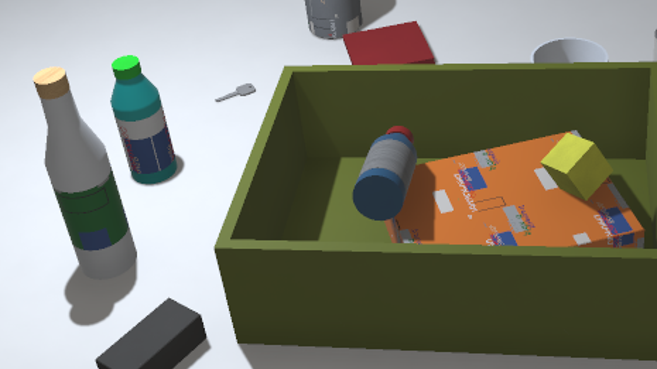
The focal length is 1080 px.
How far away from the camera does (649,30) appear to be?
54.25 inches

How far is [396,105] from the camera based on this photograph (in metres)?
1.181

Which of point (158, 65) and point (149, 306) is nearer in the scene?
point (149, 306)

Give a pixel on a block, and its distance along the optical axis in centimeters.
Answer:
(577, 166), 100.2 centimeters

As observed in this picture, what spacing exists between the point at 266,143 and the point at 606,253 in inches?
14.14

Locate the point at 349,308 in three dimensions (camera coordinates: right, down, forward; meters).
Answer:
(0.019, 0.111, 0.977)

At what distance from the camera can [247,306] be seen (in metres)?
0.998

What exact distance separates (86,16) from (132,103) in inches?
18.40

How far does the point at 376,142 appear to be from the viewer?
1.075m

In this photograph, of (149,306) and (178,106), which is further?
(178,106)

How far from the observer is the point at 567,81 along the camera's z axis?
112.3 centimetres

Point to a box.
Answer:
(151, 349)

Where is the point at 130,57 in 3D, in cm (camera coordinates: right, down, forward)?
(-21.7, -14.0, 118.9)

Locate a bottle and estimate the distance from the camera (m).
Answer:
(386, 176), 1.003 m

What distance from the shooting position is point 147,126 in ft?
3.951

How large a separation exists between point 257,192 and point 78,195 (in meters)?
0.176

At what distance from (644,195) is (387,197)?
29.5 centimetres

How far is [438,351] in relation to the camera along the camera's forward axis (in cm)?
99.1

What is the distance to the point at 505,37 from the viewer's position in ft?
4.619
